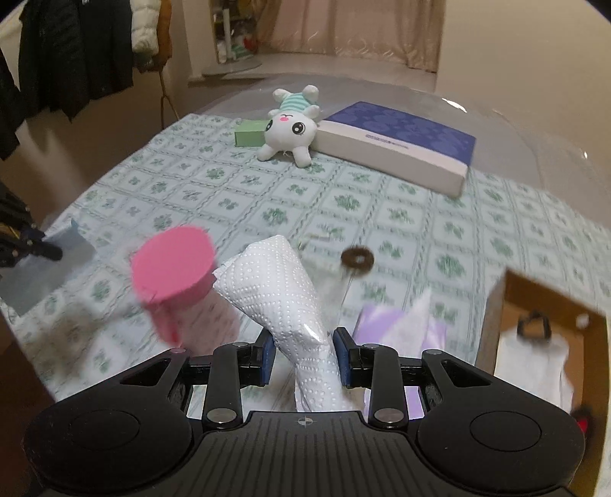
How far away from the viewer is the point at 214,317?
0.938ft

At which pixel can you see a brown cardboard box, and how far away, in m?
[545,302], 0.293 m

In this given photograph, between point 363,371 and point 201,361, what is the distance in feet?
0.186

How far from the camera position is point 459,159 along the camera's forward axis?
497mm

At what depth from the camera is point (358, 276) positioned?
1.289ft

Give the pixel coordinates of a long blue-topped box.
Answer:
(397, 141)

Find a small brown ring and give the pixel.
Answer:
(356, 260)

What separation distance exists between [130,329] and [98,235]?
26.3cm

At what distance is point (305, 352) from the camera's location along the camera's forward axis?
122 mm

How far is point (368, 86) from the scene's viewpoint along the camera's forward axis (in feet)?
3.288

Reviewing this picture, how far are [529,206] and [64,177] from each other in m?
1.847

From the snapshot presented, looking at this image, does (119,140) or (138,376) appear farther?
(119,140)

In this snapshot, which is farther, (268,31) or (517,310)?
(268,31)

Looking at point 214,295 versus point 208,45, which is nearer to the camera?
point 214,295

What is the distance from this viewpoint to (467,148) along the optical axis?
0.539m

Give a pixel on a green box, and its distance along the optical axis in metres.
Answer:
[250,131], 0.631 metres

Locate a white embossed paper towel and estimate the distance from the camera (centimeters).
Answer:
[279,287], 13.2 centimeters

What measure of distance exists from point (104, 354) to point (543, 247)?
75.5 cm

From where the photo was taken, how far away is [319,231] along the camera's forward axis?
454 mm

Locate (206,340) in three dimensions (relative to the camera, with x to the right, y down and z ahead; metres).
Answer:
(-0.107, 0.084, 0.297)

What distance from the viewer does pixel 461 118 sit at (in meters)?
0.810

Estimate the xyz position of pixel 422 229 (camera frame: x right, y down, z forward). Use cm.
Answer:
(20.0, -5.7, 44.8)
